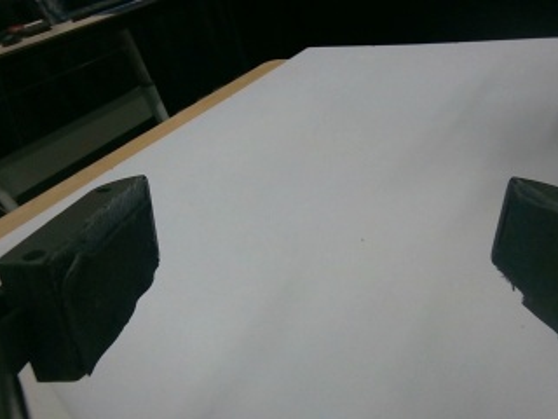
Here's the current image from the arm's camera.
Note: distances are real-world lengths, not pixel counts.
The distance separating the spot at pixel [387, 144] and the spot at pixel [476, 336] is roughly 0.205 m.
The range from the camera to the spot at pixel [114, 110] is 1.767 m.
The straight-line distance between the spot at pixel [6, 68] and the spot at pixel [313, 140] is 0.952 m.
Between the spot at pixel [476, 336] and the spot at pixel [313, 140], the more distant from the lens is the spot at pixel [313, 140].
